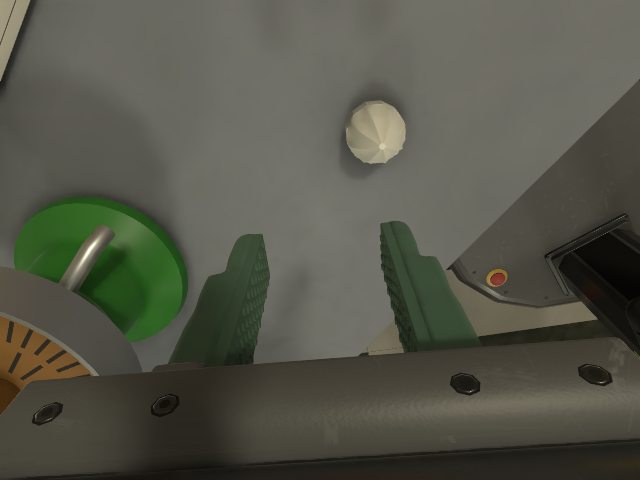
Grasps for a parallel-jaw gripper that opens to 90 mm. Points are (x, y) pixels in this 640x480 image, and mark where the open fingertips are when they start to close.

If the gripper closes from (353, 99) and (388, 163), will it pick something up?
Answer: Yes

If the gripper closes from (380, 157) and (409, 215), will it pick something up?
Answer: No

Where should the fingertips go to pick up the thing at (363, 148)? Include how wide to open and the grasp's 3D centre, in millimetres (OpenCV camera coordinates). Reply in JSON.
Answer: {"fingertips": [[343, 84], [399, 175]], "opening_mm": 68, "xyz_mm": [34, -68, 261]}

